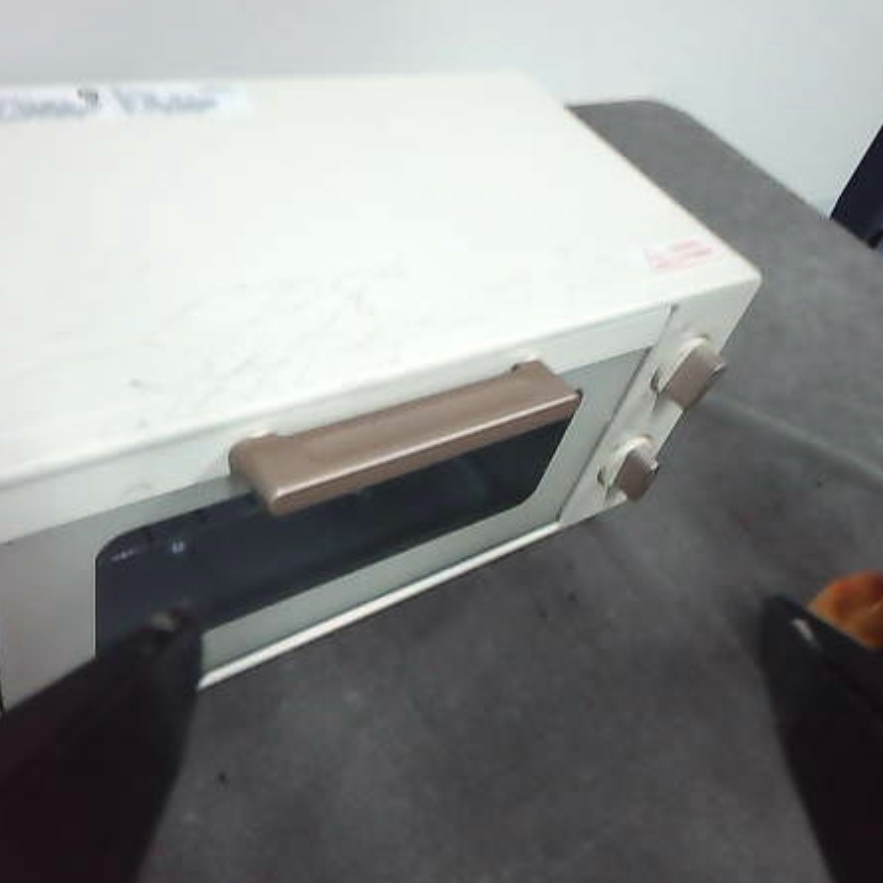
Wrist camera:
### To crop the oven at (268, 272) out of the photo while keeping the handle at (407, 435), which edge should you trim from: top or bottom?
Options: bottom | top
top

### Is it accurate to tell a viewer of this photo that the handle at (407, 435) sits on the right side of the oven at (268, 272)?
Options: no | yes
yes

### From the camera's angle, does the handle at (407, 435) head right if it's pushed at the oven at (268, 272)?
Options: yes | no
no

